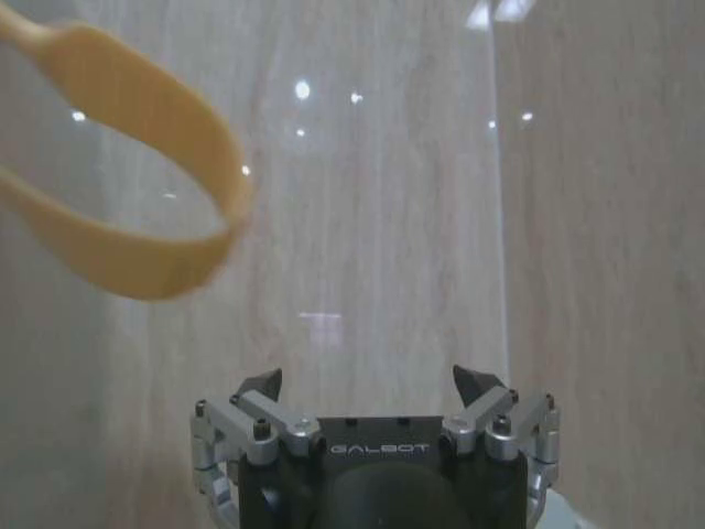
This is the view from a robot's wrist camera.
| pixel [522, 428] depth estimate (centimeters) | 12.8 |
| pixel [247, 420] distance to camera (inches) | 5.2 |
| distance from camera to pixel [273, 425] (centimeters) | 12.9 |
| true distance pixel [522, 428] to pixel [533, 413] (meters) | 0.011 |
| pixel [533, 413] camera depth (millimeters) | 136 |
